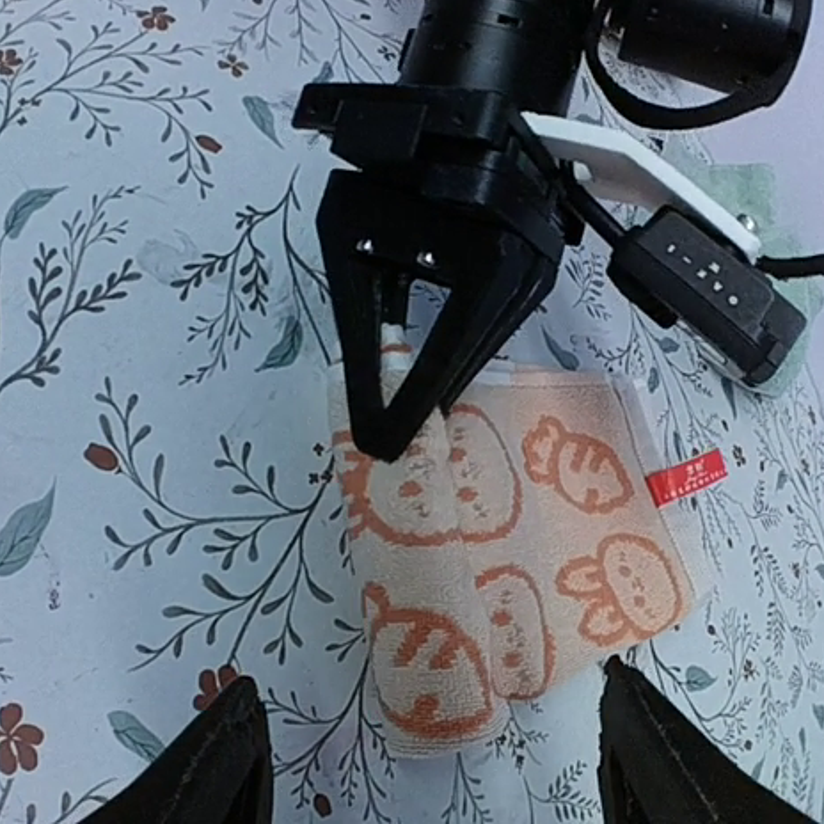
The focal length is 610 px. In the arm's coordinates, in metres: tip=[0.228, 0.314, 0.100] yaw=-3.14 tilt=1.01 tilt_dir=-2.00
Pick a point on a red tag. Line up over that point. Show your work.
Red tag: pixel (695, 476)
Where the gripper would land: (266, 680)
Error right in the image ≈ 0.216 m
Error up in the image ≈ 0.092 m
Image right, in the arm's axes = (cos(yaw), sin(yaw)) = (cos(-3.14), sin(-3.14)) = (-1.000, -0.002)
Image up, in the arm's axes = (-sin(yaw), cos(yaw)) = (0.002, -1.000)
Move = error right × image right + error up × image up = 0.216 × (-1.000, -0.002) + 0.092 × (0.002, -1.000) = (-0.216, -0.092) m
New position = tip + move = (0.228, 0.314) + (-0.216, -0.092) = (0.012, 0.222) m
Distance to move = √((-0.216)² + (-0.092)²) = 0.235 m
Already lined up (within 0.02 m)? 0.235 ≥ 0.02, so no
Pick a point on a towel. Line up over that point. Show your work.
Towel: pixel (517, 553)
Where the gripper would land: (266, 680)
Error right in the image ≈ 0.090 m
Error up in the image ≈ 0.047 m
Image right, in the arm's axes = (cos(yaw), sin(yaw)) = (cos(-3.14), sin(-3.14)) = (-1.000, -0.002)
Image up, in the arm's axes = (-sin(yaw), cos(yaw)) = (0.002, -1.000)
Move = error right × image right + error up × image up = 0.090 × (-1.000, -0.002) + 0.047 × (0.002, -1.000) = (-0.090, -0.047) m
New position = tip + move = (0.228, 0.314) + (-0.090, -0.047) = (0.138, 0.267) m
Distance to move = √((-0.090)² + (-0.047)²) = 0.102 m
Already lined up (within 0.02 m)? 0.102 ≥ 0.02, so no
